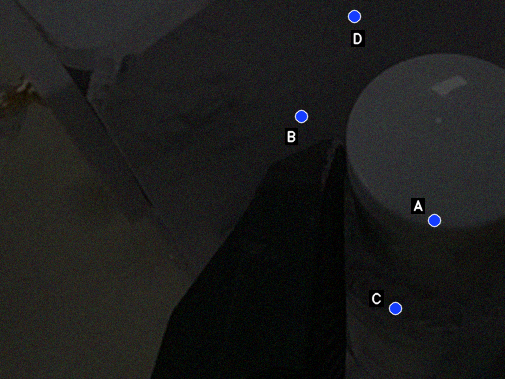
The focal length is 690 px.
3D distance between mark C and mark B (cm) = 4.4
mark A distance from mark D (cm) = 5.0
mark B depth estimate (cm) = 12.1
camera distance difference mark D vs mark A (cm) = 3.8
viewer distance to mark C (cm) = 8.7
